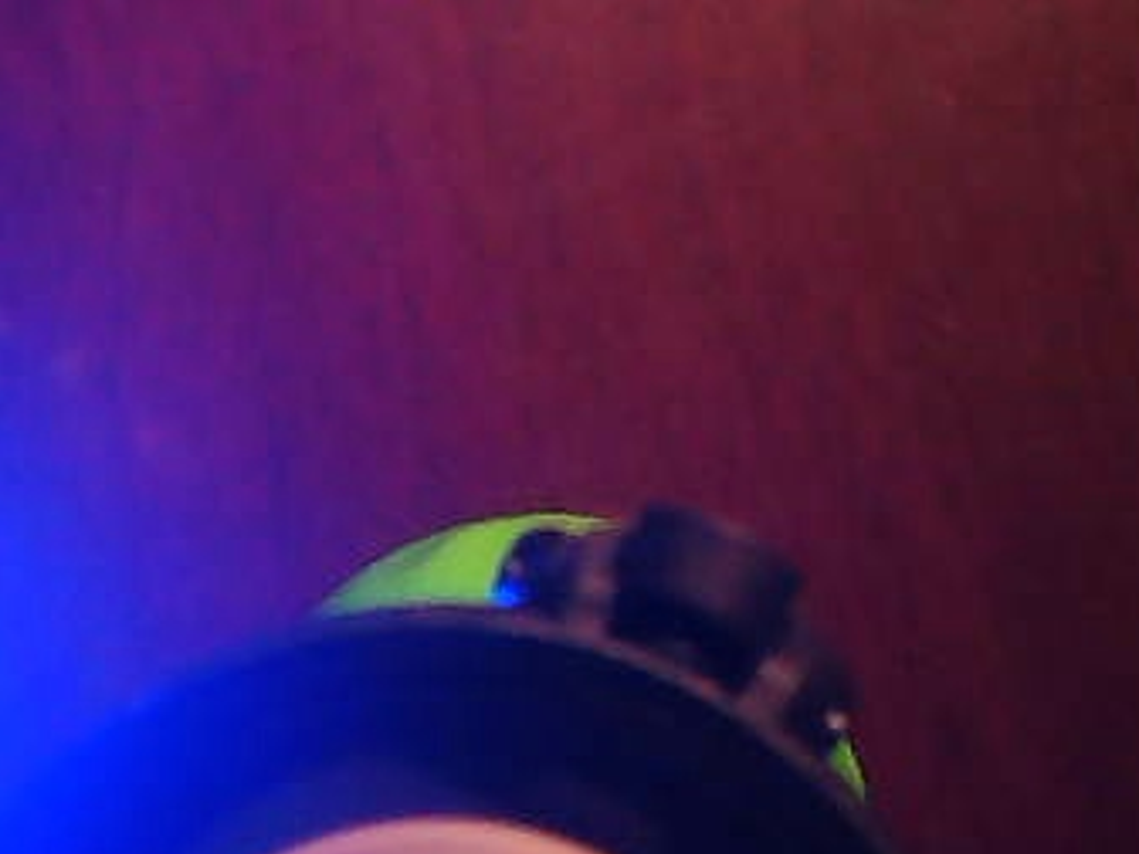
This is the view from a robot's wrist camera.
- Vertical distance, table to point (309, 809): 154 millimeters
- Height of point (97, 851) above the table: 152 millimeters
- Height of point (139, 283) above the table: 0 millimeters
